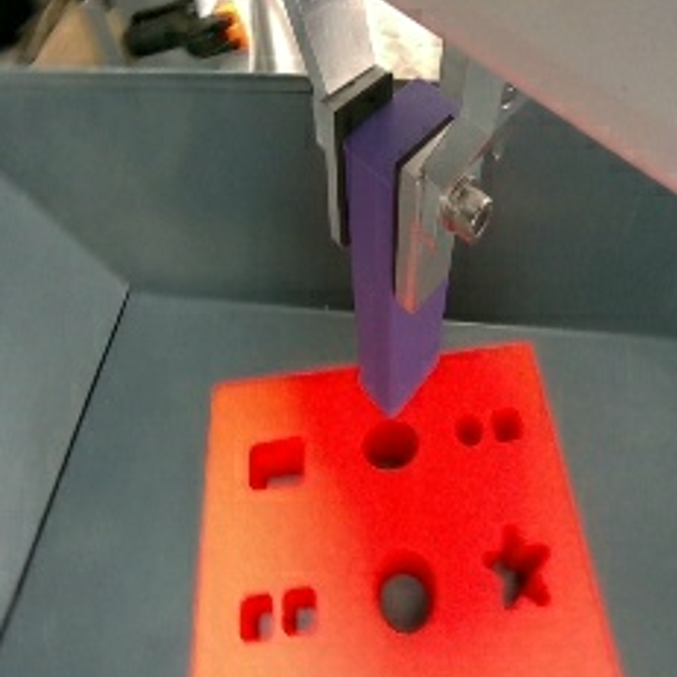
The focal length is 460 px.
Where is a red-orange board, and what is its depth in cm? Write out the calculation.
Pixel: (317, 499)
Endpoints: (203, 528), (581, 528)
Size in the image = 581 - 203 = 378 px
Actual size ≈ 23.0 cm
Depth = focal length × actual size / size in the image = 460 × 23.0 / 378 = 28.0 cm
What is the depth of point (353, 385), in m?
0.32
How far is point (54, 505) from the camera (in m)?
0.34
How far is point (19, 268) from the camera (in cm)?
36.1
